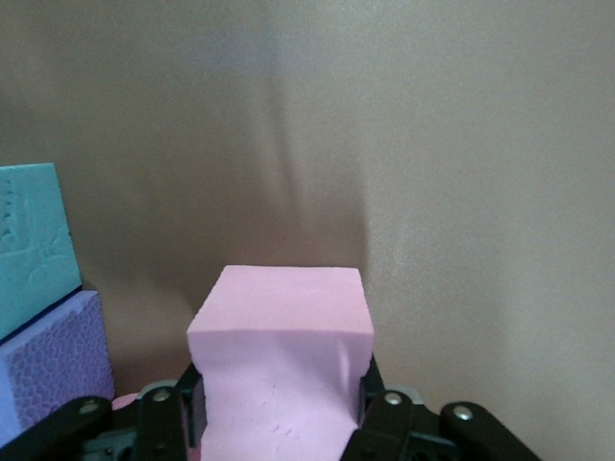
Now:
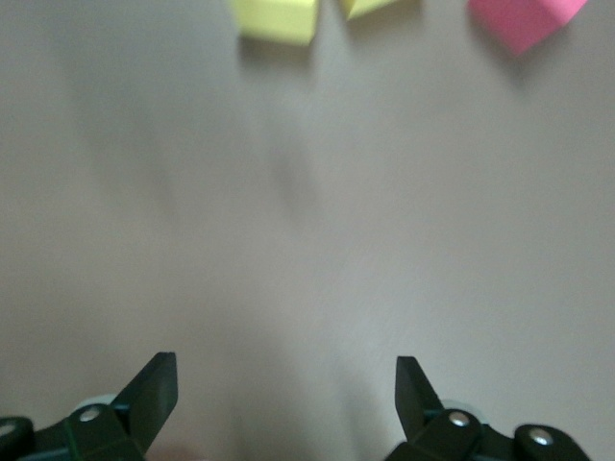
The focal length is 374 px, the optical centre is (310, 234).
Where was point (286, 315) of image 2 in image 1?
out of view
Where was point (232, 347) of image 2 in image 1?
[464, 36]
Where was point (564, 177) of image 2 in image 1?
out of view
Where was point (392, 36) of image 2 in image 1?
out of view
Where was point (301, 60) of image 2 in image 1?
out of view
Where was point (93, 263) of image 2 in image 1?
out of view
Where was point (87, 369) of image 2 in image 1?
[170, 34]
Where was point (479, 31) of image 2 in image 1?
out of view
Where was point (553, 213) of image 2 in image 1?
out of view
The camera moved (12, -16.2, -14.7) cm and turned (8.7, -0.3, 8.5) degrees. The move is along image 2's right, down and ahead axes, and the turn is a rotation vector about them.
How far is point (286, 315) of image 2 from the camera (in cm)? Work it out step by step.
Same point in image 1: out of view, so can't triangulate
Depth by eye: about 31.2 cm
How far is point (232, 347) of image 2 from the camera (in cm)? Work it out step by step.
Same point in image 1: (464, 36)
Lens distortion: small
Corrected for the turn = (464, 36) rotated by (-8.7, 0.3, -8.5) degrees = (431, 85)
Disparity in y = 85 - 347 = -262 px
Pixels from centre = 85 - 234 = -149 px
Depth = (focal length * move down - pixels from centre * move ahead) / disparity = (374 * (-16.2) - (-149) * (-14.7)) / (-262) = (-6058.8 - 2190.3) / (-262) = -8249.1 / (-262) = 31.5 cm
